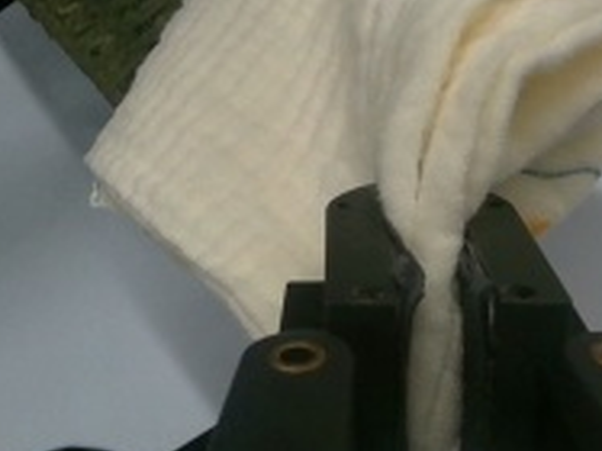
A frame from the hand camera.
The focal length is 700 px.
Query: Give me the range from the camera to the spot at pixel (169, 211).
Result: Approximately 14.3 cm.
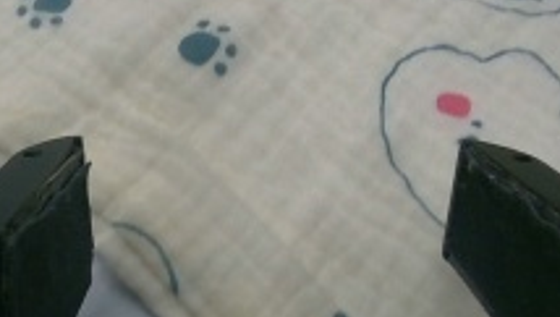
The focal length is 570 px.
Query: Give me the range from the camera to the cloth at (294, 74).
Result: Approximately 15.0 cm.
